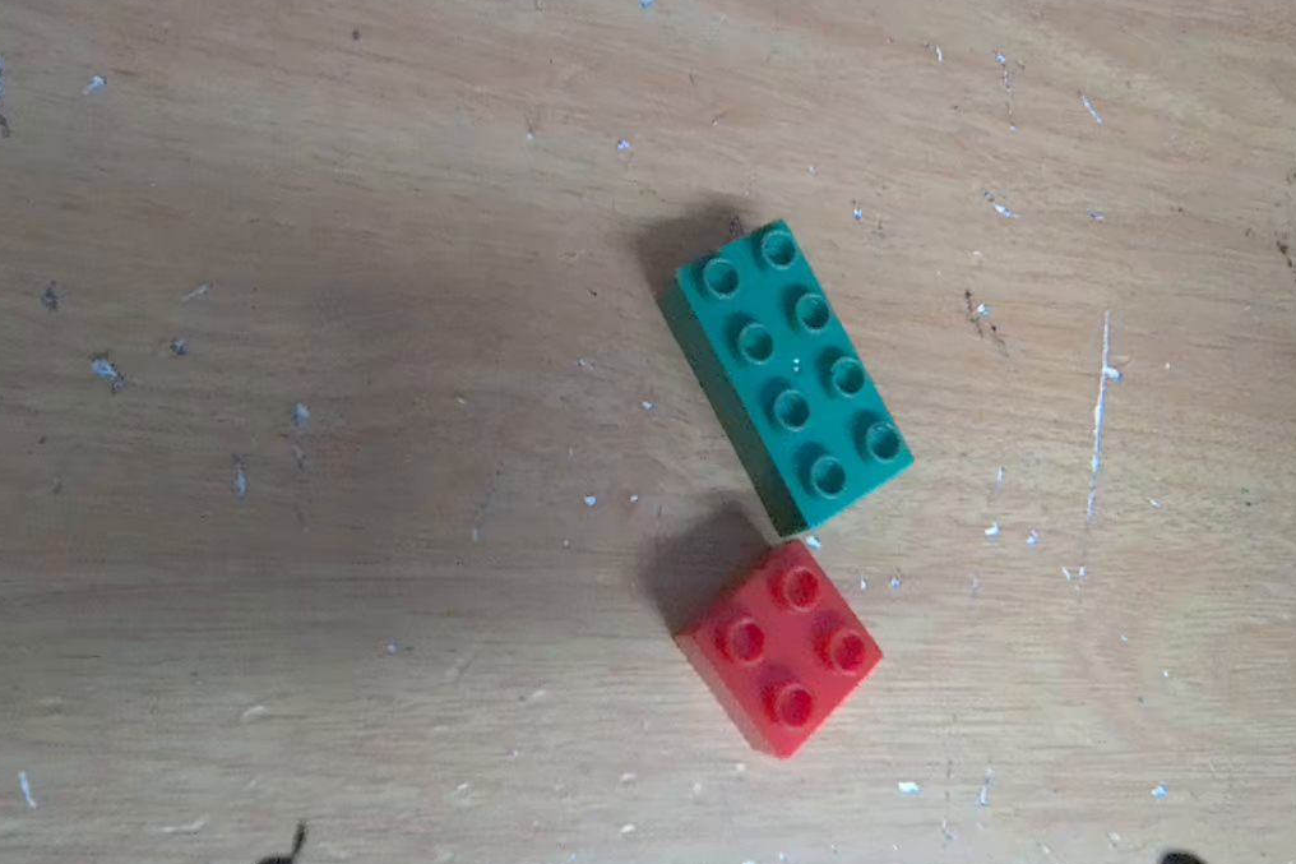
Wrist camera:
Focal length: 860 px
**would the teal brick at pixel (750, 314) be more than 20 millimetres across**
yes

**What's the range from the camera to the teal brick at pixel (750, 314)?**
Approximately 20.2 centimetres.

